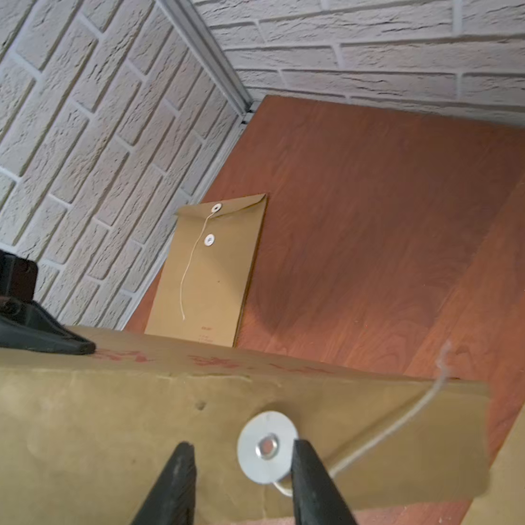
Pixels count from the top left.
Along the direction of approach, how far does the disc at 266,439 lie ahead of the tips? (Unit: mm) 30
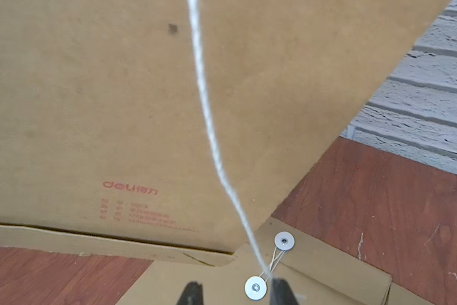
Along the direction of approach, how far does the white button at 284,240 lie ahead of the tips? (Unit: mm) 216
